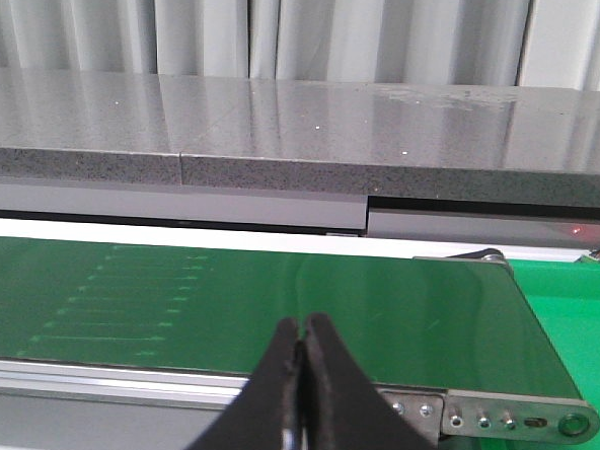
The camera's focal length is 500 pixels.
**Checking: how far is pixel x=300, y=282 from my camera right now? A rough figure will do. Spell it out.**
Thirty-seven centimetres.

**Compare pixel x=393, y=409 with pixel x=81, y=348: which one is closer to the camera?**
Pixel x=393, y=409.

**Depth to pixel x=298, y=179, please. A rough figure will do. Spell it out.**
Fifty-seven centimetres.

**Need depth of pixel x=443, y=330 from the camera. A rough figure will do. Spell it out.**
Thirty-three centimetres.

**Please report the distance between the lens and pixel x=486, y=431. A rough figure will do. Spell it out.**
Twenty-eight centimetres.

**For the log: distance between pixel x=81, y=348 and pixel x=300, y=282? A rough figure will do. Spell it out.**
Fifteen centimetres.

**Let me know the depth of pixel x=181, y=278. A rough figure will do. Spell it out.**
Thirty-eight centimetres.

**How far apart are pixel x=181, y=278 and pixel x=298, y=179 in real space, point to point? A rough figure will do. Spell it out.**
Twenty-three centimetres.

